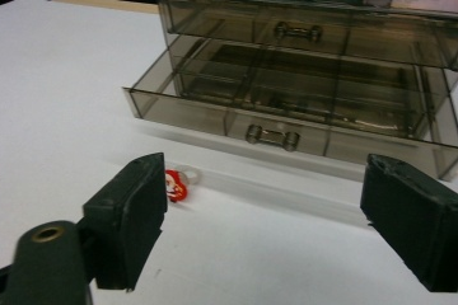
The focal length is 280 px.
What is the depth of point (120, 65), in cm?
34.8
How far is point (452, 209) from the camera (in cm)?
6.4
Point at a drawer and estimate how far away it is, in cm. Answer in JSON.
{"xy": [263, 101], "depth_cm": 25.0}
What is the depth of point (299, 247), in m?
0.178
